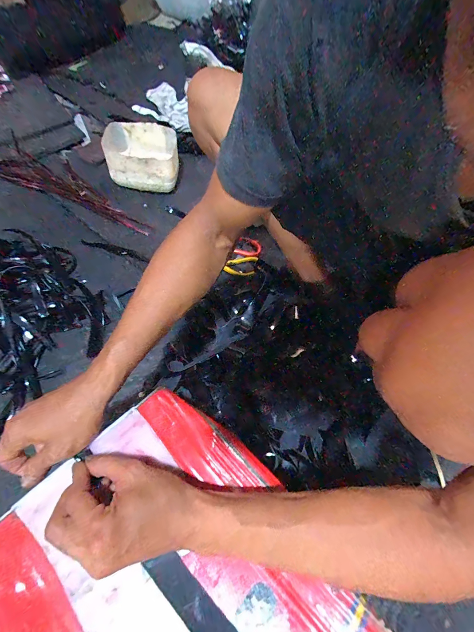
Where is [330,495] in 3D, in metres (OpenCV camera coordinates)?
(0.090, 0.173, 0.267)

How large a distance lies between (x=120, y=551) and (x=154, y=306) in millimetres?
222

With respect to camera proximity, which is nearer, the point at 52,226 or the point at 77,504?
the point at 77,504

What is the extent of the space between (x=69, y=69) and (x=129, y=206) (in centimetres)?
41.5

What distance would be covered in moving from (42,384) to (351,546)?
0.58 metres

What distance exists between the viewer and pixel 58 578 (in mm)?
253

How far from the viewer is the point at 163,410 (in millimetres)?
326

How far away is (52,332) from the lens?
567mm

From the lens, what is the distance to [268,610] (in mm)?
253

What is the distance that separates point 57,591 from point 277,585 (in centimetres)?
20.1

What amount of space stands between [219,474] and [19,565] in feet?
0.64

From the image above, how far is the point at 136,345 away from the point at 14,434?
0.450 ft

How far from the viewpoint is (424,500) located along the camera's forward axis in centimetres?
24.6

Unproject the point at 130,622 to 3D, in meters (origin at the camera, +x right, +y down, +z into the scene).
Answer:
(-0.095, 0.273, 0.246)

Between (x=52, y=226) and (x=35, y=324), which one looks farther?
(x=52, y=226)

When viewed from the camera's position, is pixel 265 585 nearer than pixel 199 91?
Yes

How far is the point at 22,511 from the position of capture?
0.26 meters

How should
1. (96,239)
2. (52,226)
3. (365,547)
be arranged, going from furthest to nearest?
(96,239) > (52,226) > (365,547)

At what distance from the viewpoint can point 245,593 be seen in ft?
0.86

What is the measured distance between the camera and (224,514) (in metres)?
0.25

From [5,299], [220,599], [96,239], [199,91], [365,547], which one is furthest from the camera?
[96,239]

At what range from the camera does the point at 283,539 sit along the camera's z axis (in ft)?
0.78

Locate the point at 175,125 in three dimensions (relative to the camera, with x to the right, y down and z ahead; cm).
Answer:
(-18.8, -57.9, 84.0)
